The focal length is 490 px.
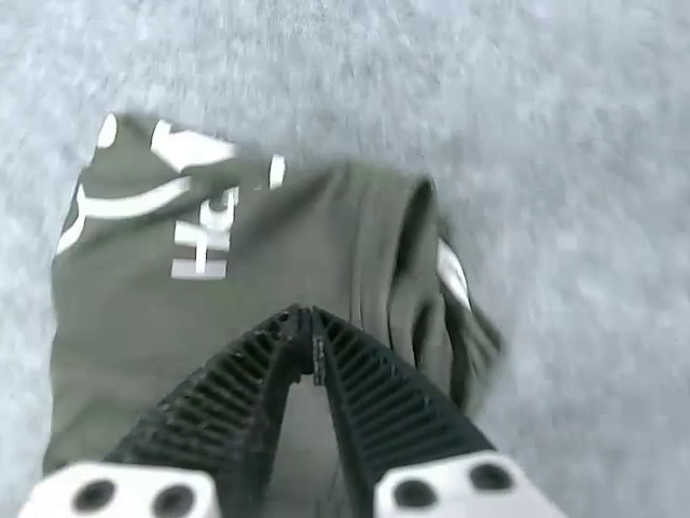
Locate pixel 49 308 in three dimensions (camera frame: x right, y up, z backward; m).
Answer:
(-0.121, -0.023, -0.205)

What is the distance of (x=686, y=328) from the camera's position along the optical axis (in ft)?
0.666

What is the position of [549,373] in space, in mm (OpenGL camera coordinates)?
(90, -52, -211)

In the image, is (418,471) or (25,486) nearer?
(418,471)

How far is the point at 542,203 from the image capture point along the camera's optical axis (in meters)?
0.191

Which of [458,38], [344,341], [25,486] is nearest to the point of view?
[344,341]

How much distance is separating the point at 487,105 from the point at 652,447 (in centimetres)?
16.9

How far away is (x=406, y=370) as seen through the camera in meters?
0.106

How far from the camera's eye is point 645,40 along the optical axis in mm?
175

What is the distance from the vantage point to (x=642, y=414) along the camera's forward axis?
21.4 centimetres

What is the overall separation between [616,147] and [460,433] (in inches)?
5.77

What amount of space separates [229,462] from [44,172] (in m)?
0.160

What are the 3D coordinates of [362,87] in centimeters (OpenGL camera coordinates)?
(0.9, 6.1, -18.2)

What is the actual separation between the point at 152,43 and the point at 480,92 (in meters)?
0.121

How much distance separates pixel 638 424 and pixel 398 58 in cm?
18.7

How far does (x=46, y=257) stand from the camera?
20.1cm

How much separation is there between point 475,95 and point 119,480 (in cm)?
16.5

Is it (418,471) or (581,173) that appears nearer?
(418,471)

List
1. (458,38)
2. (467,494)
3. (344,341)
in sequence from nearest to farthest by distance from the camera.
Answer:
(467,494), (344,341), (458,38)

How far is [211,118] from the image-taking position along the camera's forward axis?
0.186m

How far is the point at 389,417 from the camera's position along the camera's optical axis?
0.092 m

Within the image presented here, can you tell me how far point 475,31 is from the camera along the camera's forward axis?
0.176 meters
